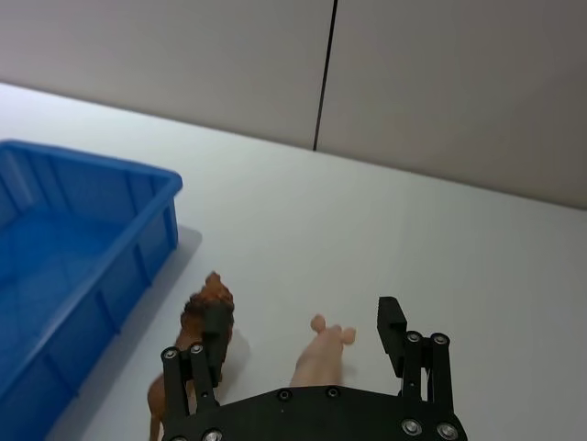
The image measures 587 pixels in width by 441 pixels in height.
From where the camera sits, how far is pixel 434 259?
361 millimetres

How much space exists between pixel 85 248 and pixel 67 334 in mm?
138

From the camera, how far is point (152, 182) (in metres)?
0.311

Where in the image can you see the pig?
[322, 354]

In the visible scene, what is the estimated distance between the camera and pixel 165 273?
1.037ft

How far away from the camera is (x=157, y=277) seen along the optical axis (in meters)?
0.311

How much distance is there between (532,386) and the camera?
0.871 feet

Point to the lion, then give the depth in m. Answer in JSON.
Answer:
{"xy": [193, 317], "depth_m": 0.217}

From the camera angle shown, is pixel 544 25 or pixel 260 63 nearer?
pixel 544 25

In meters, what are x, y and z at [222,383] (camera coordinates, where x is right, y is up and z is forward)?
(-0.048, -0.113, 0.249)

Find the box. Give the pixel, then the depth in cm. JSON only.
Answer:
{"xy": [92, 170], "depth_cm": 31.6}

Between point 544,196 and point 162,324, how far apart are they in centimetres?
47.2

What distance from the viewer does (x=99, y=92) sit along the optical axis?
553 millimetres

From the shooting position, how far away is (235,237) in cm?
36.1

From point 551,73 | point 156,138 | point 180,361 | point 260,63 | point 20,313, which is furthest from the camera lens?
point 156,138

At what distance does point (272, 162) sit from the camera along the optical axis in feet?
1.559

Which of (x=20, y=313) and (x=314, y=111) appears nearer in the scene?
(x=20, y=313)

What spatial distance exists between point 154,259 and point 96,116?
0.337m

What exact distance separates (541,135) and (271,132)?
1.105 ft

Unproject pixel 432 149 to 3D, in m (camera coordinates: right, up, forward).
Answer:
(0.182, 0.093, 0.465)
